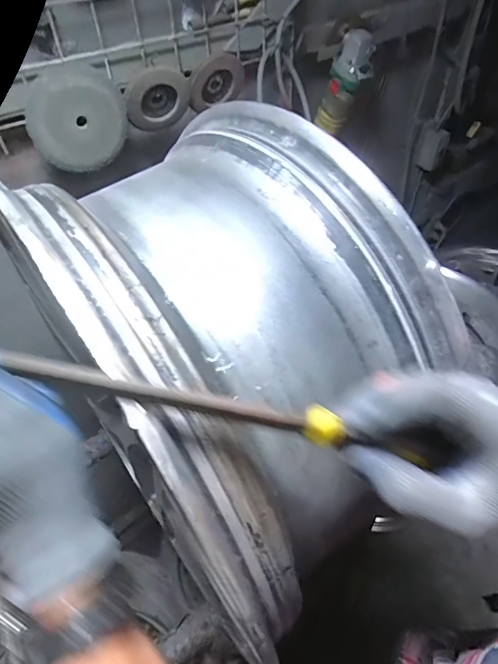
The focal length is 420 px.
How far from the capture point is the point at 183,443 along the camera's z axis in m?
0.236

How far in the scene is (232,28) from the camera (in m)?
0.607

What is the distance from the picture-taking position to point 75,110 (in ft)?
1.735

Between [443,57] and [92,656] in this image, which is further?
[443,57]

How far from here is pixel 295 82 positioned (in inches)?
27.46

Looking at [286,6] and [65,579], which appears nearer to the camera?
[65,579]

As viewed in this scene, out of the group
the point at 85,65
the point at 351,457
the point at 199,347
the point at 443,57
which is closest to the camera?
the point at 351,457

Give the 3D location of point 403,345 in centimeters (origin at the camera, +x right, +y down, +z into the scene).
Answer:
(11.5, 1.0, 31.4)

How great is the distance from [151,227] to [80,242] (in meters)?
0.061

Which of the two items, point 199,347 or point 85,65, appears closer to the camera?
point 199,347

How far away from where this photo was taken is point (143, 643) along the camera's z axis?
21.5 cm

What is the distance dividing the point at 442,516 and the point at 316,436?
0.245ft

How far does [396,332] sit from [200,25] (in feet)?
1.725

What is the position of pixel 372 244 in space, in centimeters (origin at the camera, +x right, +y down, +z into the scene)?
(9.1, -6.5, 31.3)

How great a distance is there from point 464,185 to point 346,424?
1.319 metres

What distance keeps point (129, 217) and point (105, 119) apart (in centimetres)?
31.5

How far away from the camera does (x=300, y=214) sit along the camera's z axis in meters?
0.320

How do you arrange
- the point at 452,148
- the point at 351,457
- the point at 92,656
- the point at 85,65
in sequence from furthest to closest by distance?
the point at 452,148, the point at 85,65, the point at 351,457, the point at 92,656

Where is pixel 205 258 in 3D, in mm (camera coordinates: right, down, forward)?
(-31, -53, 304)

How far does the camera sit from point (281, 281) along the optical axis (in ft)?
0.998

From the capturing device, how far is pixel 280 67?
0.671 metres

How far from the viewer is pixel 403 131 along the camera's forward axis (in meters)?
1.056

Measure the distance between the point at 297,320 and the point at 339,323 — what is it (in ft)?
0.105
